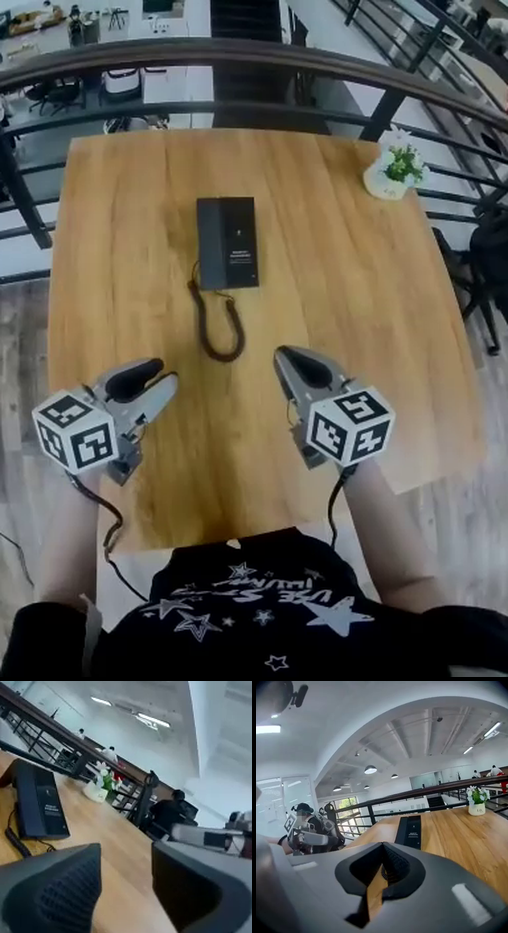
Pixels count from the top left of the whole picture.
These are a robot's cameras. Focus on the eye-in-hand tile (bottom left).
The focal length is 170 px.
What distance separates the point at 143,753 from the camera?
5.244 m

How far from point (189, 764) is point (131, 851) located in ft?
15.701

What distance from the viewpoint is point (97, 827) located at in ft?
1.999

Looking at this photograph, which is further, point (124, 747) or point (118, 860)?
point (124, 747)

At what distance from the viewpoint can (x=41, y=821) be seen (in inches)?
13.00

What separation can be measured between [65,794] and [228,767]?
16.358 ft

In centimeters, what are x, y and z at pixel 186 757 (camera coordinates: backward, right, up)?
(-481.7, 185.1, 142.0)

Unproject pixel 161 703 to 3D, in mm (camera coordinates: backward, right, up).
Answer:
(-3719, 964, 2615)

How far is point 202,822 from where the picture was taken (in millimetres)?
4519

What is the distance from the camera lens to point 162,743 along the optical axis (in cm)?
511.4

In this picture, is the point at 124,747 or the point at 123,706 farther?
the point at 124,747

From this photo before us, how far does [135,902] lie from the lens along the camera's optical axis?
36.4 centimetres

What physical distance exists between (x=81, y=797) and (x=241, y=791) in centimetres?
477.2

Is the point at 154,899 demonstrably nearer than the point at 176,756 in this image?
Yes

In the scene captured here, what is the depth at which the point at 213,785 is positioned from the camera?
452.3cm

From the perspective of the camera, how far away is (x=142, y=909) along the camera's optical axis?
35.5 cm

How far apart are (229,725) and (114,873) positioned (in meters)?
4.208
